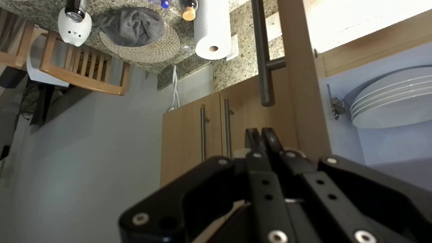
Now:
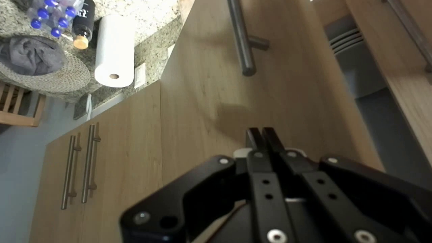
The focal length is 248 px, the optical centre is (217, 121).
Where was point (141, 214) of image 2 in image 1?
on the gripper
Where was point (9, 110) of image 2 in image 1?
[101, 79]
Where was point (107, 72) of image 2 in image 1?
[207, 45]
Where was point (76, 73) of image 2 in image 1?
[167, 44]
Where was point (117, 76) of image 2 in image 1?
[216, 48]
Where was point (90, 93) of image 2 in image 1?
[175, 64]
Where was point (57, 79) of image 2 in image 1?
[149, 51]
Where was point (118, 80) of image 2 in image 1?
[217, 52]
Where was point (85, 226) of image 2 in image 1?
hidden
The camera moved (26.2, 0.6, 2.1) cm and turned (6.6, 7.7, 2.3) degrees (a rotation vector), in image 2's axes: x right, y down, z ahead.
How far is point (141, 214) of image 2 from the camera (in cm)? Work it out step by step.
Same point in image 1: it moves with the camera, so can't triangulate
Depth ~ 8.6 cm
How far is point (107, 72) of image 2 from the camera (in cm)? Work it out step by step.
Same point in image 1: (207, 45)
Lens distortion: small
With the camera's turn undone = (207, 45) rotated by (-6.6, -7.7, -2.3) degrees = (172, 76)
Parallax in x = 172 - 107 = 65 px
Pixels from centre = 172 - 217 = -45 px
Depth = (focal length * move right - pixels from centre * move ahead) / parallax = (248 * 26.2 - (-45) * 2.1) / 65 = (6497.6 - (-94.5)) / 65 = 6592.1 / 65 = 101.4 cm
